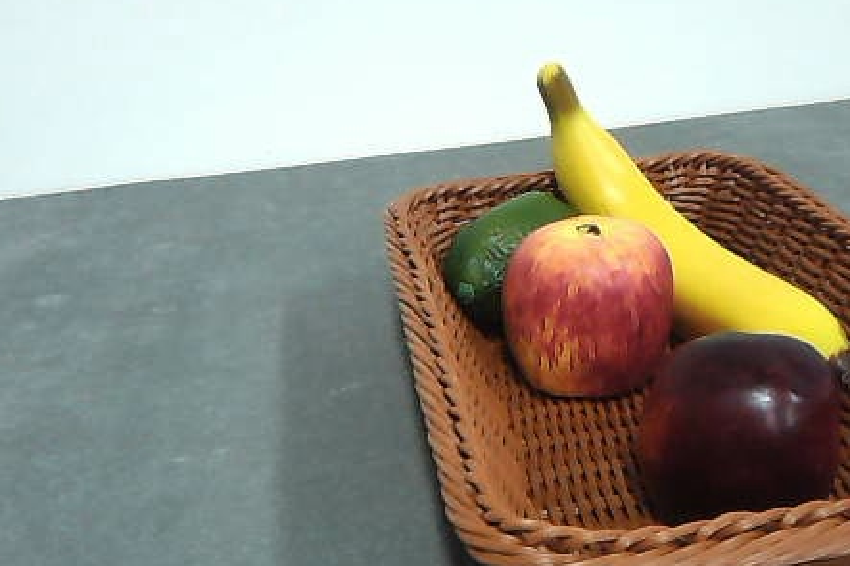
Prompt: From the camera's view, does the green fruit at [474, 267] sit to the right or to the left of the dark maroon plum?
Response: Left.

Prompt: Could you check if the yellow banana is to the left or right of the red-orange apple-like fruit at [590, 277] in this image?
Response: Right.

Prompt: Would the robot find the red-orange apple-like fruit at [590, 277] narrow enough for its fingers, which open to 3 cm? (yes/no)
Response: No.

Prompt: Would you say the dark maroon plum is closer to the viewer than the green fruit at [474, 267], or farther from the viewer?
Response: Closer.

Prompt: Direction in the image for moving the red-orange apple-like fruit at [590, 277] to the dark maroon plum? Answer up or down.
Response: Down.

